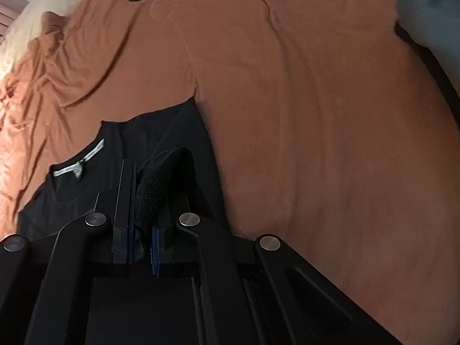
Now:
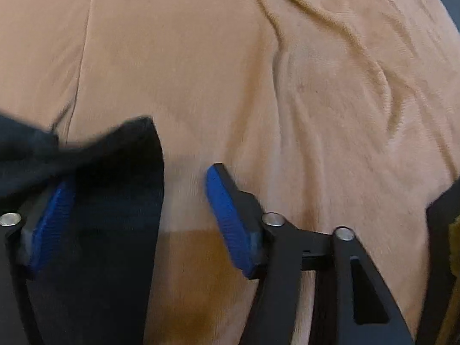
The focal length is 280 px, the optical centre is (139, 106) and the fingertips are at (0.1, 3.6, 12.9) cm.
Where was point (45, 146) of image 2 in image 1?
[193, 106]
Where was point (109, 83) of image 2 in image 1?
[207, 70]
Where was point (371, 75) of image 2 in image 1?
out of view
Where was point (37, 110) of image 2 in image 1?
[183, 97]
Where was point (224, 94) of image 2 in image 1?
[251, 48]
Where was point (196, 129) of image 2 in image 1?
[249, 66]
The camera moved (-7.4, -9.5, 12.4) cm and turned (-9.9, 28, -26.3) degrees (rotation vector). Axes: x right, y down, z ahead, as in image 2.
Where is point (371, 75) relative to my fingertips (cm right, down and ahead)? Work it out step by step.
In image 1: out of view, so can't triangulate
Depth by eye ≈ 15.2 cm
Right of the camera ≈ 17.2 cm
Down from the camera ≈ -2.3 cm
Offset = (right, down, depth) - fingertips = (17.2, -2.3, 15.2) - (0.1, 3.6, 12.9) = (17.1, -5.9, 2.3) cm
Between the fingers? no
